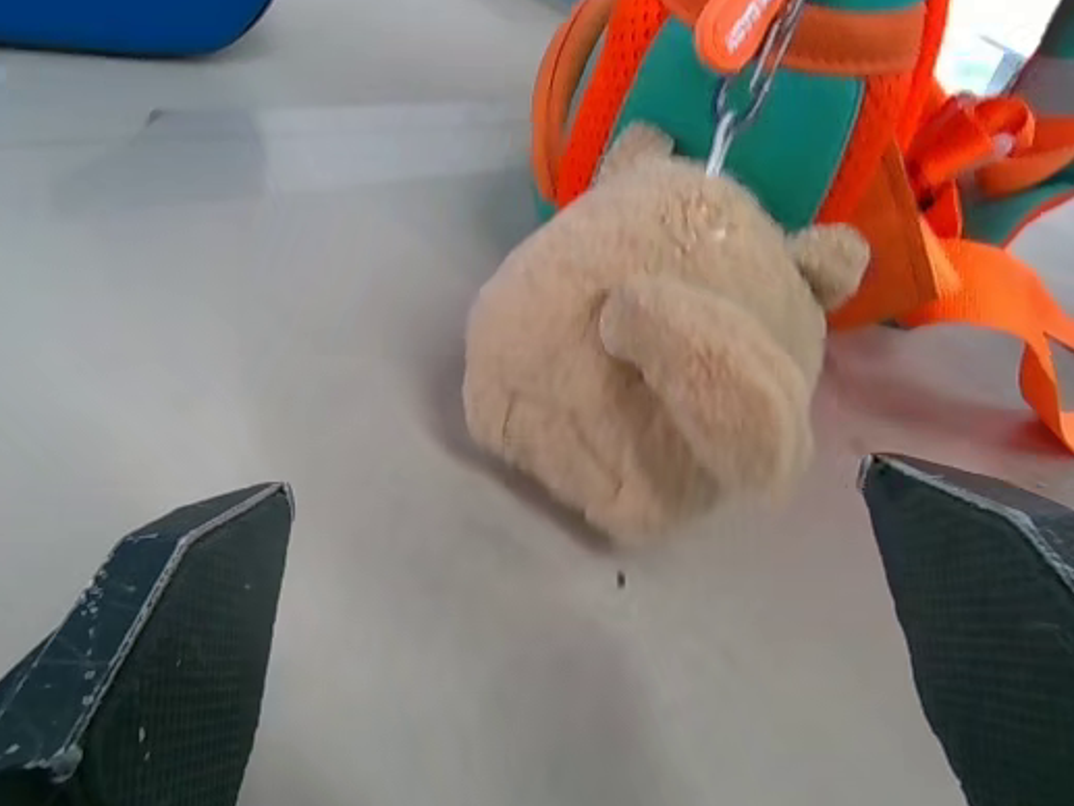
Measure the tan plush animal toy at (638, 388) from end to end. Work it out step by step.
Physical span ≈ 7.2 cm
Endpoints: (577, 509), (739, 188)
Apparent span = √((739 − 577)² + (509 − 188)²) = 360 px
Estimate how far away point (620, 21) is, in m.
0.189
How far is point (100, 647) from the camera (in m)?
0.063
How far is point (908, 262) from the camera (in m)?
0.211
